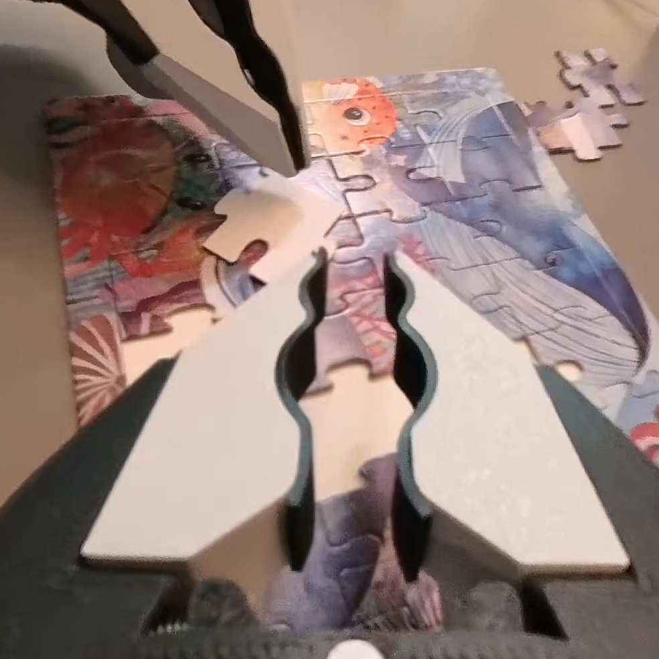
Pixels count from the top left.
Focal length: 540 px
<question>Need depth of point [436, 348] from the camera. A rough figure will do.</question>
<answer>approximately 10 cm</answer>
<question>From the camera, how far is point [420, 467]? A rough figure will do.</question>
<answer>approximately 8 cm</answer>
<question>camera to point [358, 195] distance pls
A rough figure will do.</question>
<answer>approximately 22 cm</answer>
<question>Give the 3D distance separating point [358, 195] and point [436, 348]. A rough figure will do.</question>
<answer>approximately 14 cm</answer>
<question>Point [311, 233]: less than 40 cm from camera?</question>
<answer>yes</answer>
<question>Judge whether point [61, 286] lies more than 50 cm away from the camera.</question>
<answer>no</answer>
